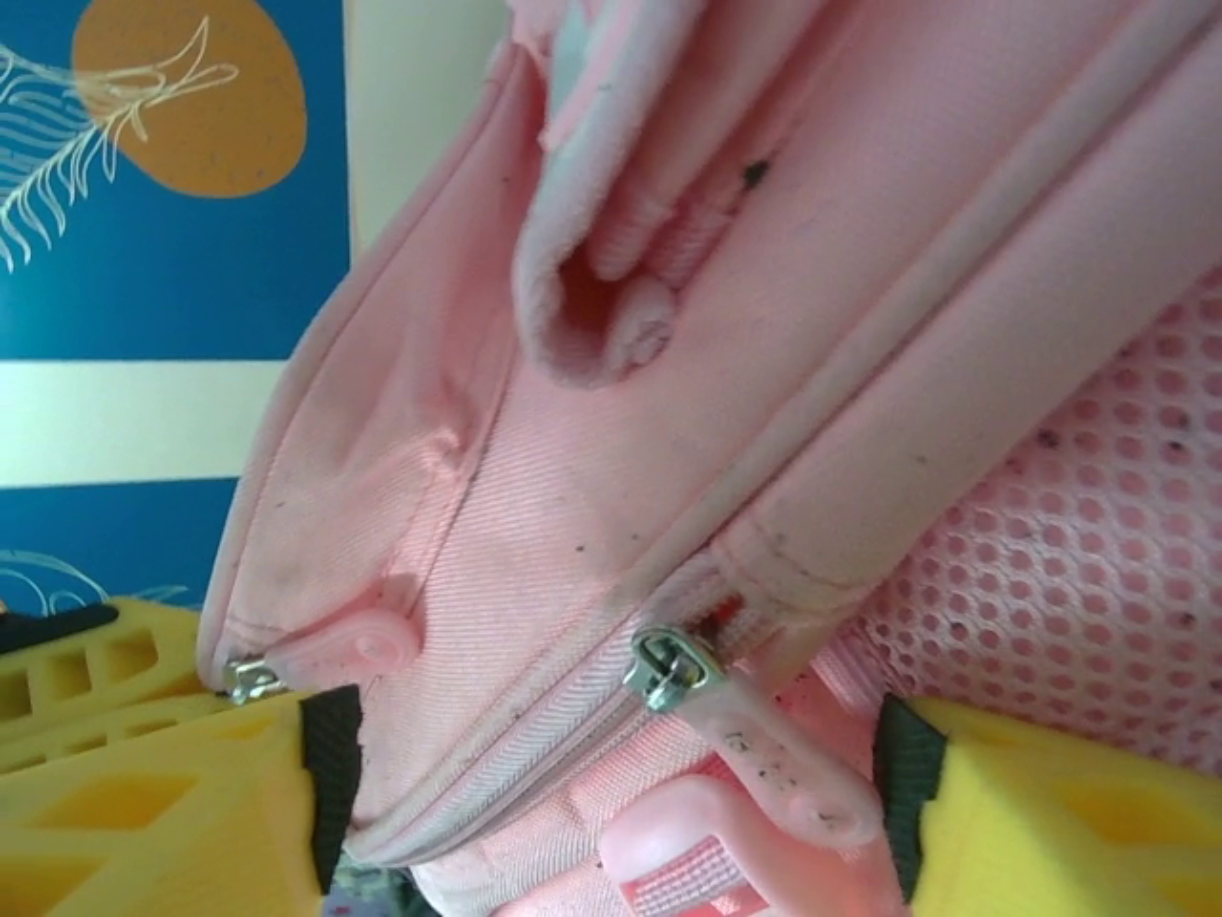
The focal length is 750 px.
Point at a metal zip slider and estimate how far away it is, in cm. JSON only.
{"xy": [684, 682], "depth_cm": 8.5}
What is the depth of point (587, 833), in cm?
11.8
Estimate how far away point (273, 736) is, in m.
0.076
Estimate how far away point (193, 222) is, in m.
0.613
